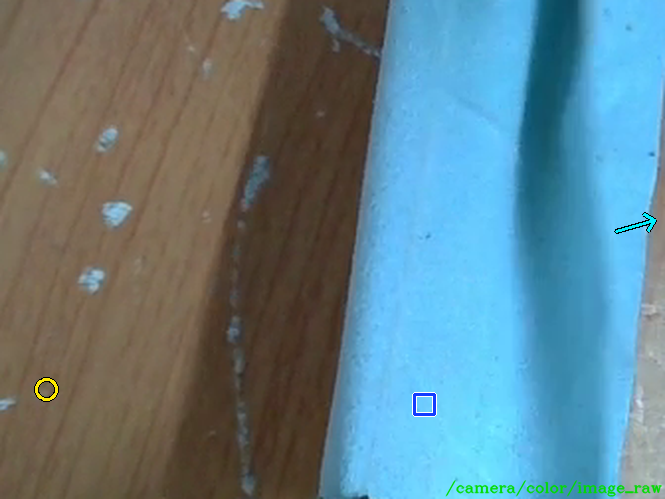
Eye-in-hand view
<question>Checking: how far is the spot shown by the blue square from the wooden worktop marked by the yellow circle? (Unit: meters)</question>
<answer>approximately 0.061 m</answer>
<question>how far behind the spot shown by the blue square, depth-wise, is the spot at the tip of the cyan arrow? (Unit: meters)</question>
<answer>approximately 0.024 m</answer>
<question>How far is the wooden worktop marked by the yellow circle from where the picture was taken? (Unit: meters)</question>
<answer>approximately 0.126 m</answer>
